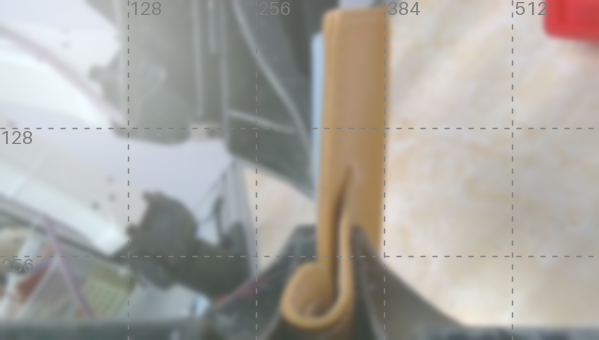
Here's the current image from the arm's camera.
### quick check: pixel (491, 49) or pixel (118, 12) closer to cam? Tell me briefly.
Pixel (118, 12) sits closer.

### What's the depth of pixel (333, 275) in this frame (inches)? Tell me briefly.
4.2 in.

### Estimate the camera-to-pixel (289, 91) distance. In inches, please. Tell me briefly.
That's 7.3 in.

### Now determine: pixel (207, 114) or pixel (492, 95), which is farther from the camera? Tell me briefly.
Pixel (492, 95) is more distant.

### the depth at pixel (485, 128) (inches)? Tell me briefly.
That's 13.8 in.

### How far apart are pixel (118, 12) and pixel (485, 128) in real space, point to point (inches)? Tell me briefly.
Approximately 10.8 in.

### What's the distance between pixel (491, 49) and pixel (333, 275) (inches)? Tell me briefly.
Around 14.3 in, point to point.

